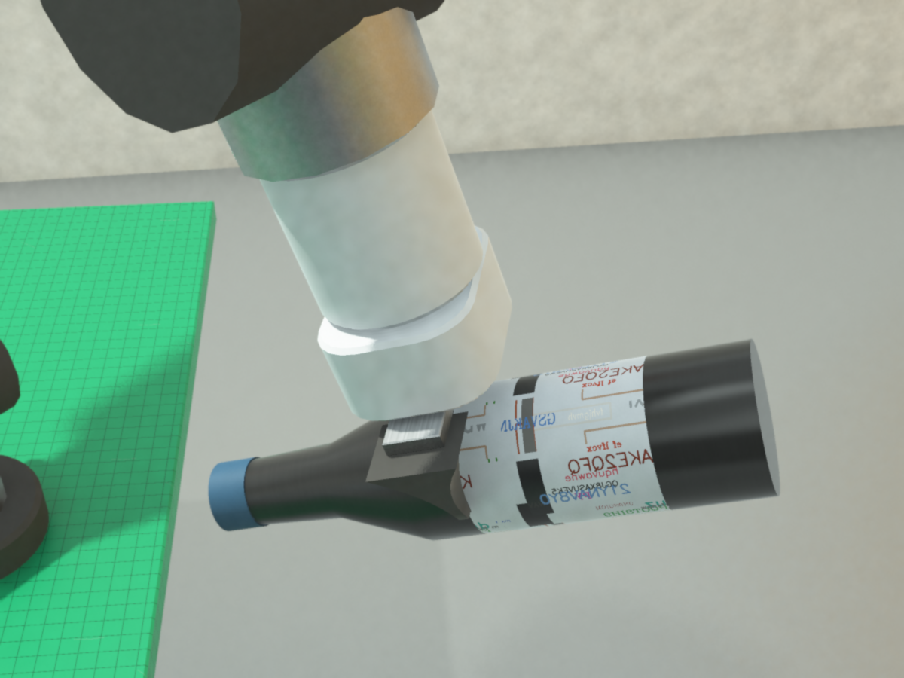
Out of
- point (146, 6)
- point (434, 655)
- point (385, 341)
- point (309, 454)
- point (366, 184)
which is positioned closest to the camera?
point (146, 6)

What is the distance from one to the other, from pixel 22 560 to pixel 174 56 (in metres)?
0.685

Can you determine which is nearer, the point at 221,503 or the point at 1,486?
the point at 221,503

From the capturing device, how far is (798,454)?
226.1cm

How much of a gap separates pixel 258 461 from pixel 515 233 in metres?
2.354

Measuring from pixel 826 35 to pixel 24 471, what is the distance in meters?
2.599

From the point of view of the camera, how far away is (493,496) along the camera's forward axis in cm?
47.5

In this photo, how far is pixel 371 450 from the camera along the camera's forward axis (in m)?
0.494

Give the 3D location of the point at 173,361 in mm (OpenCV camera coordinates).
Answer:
(-257, 21, 1149)

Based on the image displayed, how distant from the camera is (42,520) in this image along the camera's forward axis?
3.158 ft

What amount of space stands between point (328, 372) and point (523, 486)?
2.001 meters

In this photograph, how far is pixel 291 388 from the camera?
2.414 metres

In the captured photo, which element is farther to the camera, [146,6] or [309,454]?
[309,454]

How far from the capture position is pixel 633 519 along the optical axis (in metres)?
2.132

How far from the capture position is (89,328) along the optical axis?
1.189 metres

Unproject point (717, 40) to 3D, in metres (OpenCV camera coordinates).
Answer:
(0.653, -0.734, 3.055)

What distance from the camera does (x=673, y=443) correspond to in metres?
0.450
